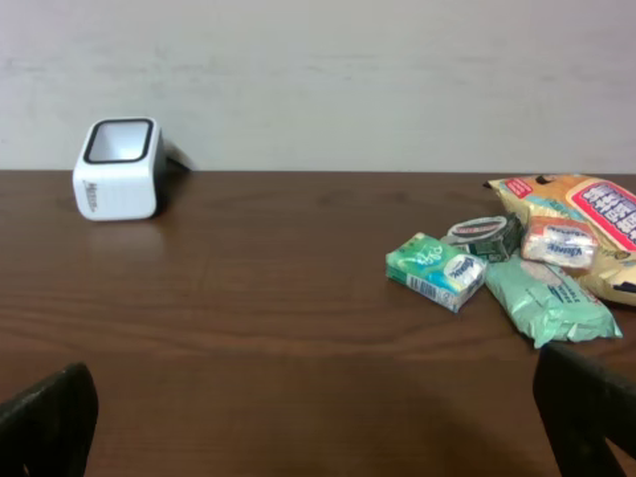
Is the target, the green pouch, left or right of where the fingers are?
A. right
B. left
-> A
Horizontal alignment with the tape roll requires moving which way, left or right?
A. left
B. right
-> B
Is the small green box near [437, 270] on the gripper's right or left side?
A. right
B. left
-> A
Lateral shift needed to align the end effector with the yellow-red snack bag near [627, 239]?
A. left 29 cm
B. right 29 cm
-> B
Measure the gap from the fingertips to the scanner.
A. 72 cm
B. 42 cm
-> B
